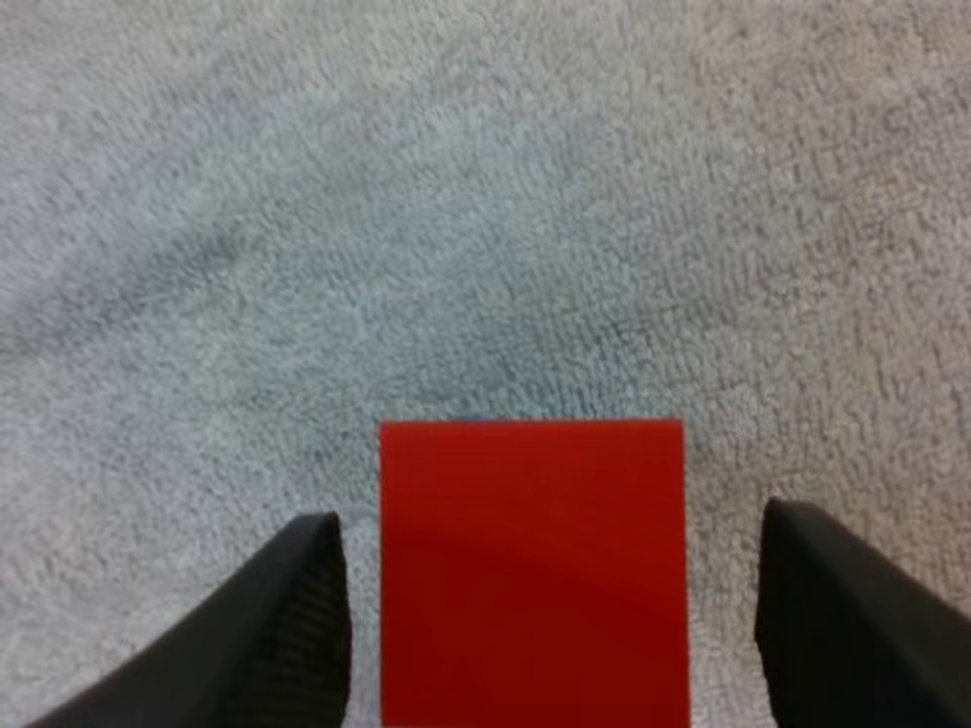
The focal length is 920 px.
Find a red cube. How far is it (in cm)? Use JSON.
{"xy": [531, 569], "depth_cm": 11.8}
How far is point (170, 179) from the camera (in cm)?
20.6
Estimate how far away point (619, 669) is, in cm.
11.6
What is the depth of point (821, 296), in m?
0.19
